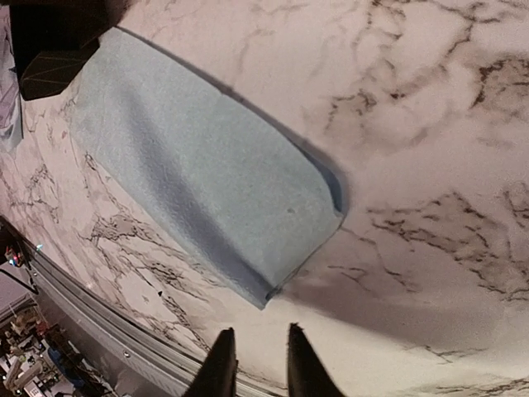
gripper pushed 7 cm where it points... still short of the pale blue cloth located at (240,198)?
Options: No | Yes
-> No
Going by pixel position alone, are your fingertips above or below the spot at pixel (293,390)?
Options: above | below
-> above
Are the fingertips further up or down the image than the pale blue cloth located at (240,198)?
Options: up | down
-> down
